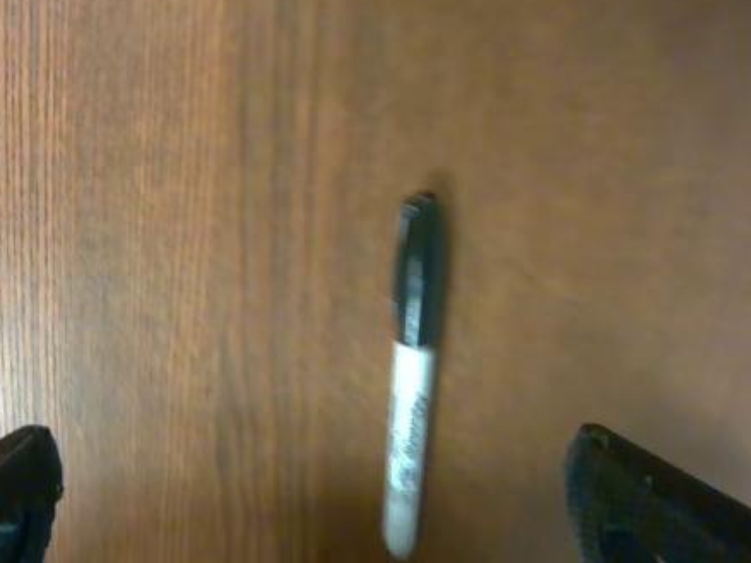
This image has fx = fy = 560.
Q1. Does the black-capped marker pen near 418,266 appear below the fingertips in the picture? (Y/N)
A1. N

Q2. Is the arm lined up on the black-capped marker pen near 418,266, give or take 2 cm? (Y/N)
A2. N

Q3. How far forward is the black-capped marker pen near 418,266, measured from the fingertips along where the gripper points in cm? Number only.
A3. 9.1

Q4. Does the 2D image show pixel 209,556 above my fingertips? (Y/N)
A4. N

